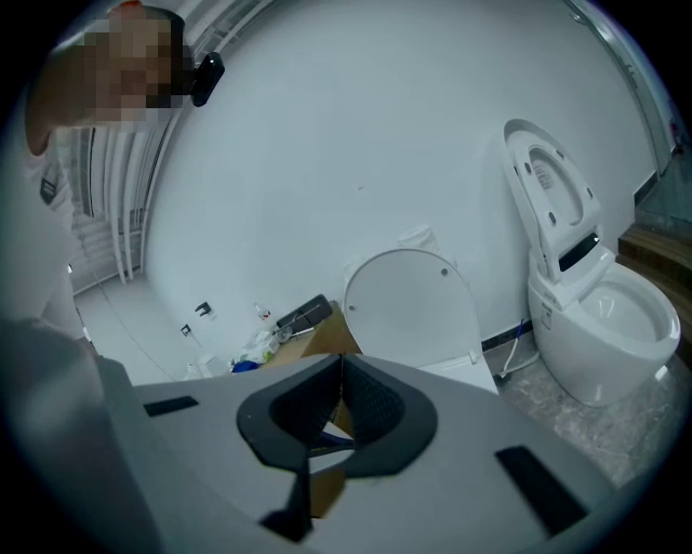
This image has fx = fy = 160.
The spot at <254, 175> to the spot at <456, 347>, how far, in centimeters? 116.0 cm
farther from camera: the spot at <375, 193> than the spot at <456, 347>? yes
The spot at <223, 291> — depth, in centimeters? 113.5 cm
